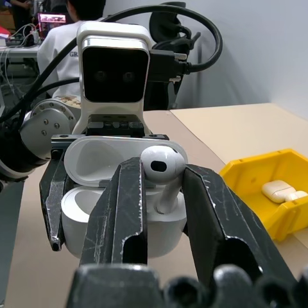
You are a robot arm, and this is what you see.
Which is more close to camera, the spot at (x=232, y=211) or the white case near (x=165, y=239)? The spot at (x=232, y=211).
Which is more close to camera, the spot at (x=118, y=29) or the spot at (x=213, y=160)? The spot at (x=118, y=29).
Which is more close to camera, the spot at (x=57, y=145) or the spot at (x=43, y=74)? The spot at (x=57, y=145).
Which is more close to camera, the spot at (x=120, y=138) or the spot at (x=226, y=231)? The spot at (x=226, y=231).
